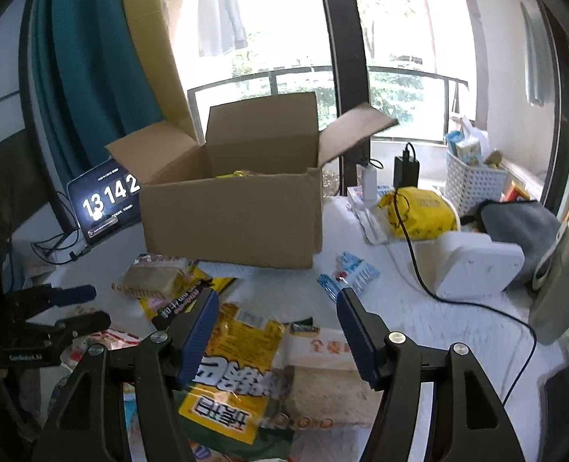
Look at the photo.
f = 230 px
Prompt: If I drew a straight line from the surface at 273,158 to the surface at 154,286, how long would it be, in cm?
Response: 35.7 cm

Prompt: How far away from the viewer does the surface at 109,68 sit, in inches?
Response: 12.6 in

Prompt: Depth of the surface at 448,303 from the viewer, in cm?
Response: 22.2 cm

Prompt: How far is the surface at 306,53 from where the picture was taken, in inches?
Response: 56.6 in

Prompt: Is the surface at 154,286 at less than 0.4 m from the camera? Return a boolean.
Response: True

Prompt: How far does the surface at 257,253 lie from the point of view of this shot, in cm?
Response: 29.5 cm

